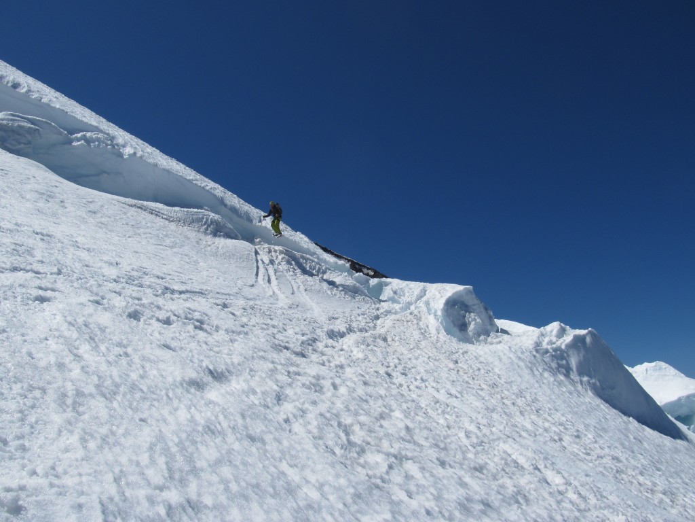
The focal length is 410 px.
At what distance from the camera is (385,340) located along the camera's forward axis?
10.0m

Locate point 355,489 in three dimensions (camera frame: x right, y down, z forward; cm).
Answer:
(9, 238, 430)

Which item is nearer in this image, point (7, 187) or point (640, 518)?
point (640, 518)

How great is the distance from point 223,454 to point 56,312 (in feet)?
9.80

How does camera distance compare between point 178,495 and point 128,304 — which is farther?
point 128,304

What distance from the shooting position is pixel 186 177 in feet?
50.8

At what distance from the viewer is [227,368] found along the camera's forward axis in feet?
18.5

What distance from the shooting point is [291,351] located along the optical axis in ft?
23.7

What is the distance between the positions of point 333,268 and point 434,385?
27.1 feet

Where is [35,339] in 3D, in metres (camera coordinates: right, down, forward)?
(-3.37, 0.85, 4.44)

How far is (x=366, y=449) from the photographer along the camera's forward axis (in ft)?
16.8

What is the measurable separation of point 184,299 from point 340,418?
377 cm

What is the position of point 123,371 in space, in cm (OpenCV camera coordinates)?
(-250, 123, 460)

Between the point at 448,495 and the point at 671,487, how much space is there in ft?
18.2

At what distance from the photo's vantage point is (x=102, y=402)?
3.98 m

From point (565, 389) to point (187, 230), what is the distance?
11.3m

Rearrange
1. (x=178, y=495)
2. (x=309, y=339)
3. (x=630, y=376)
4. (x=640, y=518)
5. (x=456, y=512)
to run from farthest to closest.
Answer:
(x=630, y=376)
(x=309, y=339)
(x=640, y=518)
(x=456, y=512)
(x=178, y=495)

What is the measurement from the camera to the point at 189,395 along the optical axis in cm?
470

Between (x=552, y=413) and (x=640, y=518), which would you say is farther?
(x=552, y=413)

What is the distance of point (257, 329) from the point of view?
752 cm

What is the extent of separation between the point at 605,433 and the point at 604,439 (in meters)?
0.47

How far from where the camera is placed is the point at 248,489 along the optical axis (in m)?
3.68

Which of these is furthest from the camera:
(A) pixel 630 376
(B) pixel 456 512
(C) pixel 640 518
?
(A) pixel 630 376
